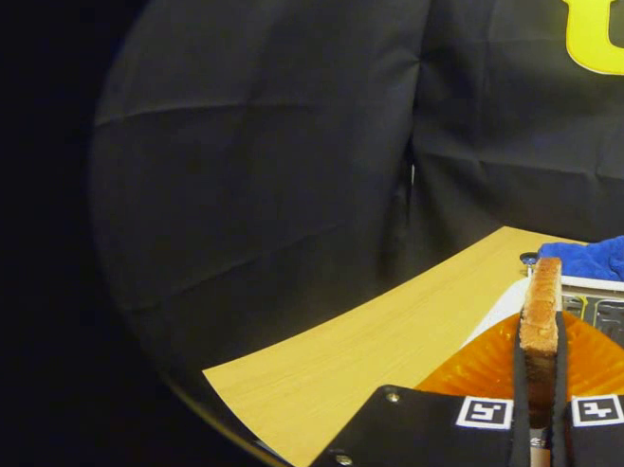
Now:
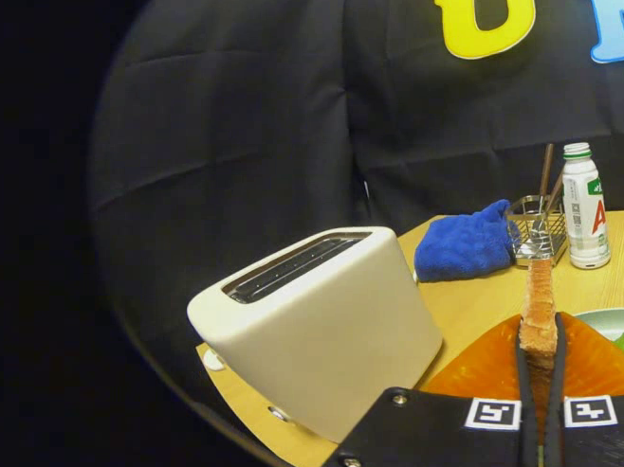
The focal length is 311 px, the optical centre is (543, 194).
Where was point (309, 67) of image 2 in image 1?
[388, 25]
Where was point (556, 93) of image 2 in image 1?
out of view
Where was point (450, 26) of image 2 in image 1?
[576, 30]
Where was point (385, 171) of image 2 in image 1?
[449, 163]
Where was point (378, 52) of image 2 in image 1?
[477, 31]
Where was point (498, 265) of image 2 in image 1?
out of view
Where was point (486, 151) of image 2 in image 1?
[587, 174]
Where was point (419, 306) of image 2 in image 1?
out of view
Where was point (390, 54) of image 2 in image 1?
[492, 37]
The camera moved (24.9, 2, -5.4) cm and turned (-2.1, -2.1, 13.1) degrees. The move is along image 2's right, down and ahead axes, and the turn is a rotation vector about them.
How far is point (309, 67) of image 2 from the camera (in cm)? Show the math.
Match in image 1: (388, 25)
Lens distortion: too large to triangulate
Estimated depth ≈ 74.3 cm
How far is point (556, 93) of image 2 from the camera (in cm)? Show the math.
Match in image 1: out of view, so can't triangulate
Estimated depth ≈ 66.3 cm
